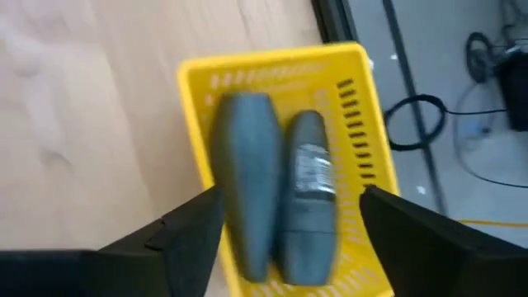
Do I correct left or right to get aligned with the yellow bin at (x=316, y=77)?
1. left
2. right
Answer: 2
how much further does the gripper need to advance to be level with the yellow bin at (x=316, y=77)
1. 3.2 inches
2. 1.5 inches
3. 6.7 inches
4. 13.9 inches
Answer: 1
